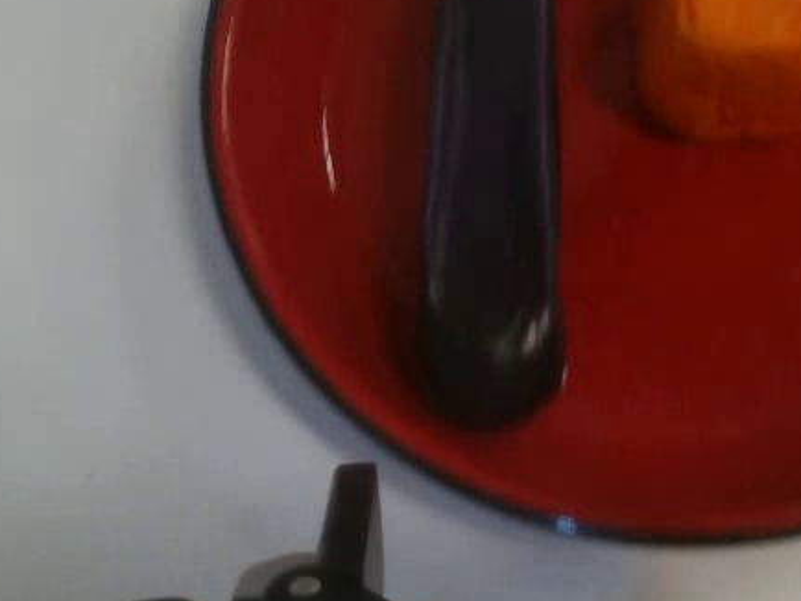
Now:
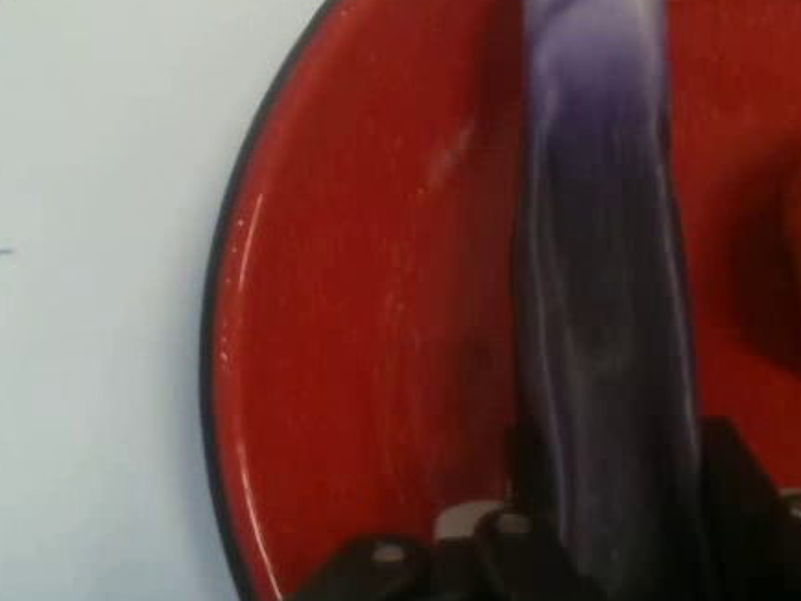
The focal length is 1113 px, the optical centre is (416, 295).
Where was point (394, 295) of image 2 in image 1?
[348, 34]
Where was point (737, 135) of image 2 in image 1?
out of view
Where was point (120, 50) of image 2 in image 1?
out of view
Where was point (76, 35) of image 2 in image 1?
out of view
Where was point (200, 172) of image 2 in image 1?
out of view
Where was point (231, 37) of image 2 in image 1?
out of view
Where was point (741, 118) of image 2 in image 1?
out of view
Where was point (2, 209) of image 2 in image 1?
out of view
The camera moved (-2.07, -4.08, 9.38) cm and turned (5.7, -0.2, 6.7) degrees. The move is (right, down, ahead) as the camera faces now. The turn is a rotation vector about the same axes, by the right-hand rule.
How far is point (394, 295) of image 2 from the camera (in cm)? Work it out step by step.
Same point in image 1: (348, 34)
Lens distortion: small
Corrected for the turn = (348, 34) rotated by (-5.7, 0.2, -6.7) degrees = (330, 158)
Shift in y = 158 - 295 = -137 px
Pixels from centre = 158 - 295 = -137 px
Depth = (focal length · move down - pixels from centre · move ahead) / shift = (1113 · (-4.08) - (-137) · 9.38) / (-137) = (-4541.04 - (-1285.06)) / (-137) = -3255.98 / (-137) = 23.8 cm
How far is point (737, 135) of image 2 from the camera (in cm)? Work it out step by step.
Same point in image 1: out of view, so can't triangulate
Depth by eye ≈ 24.5 cm
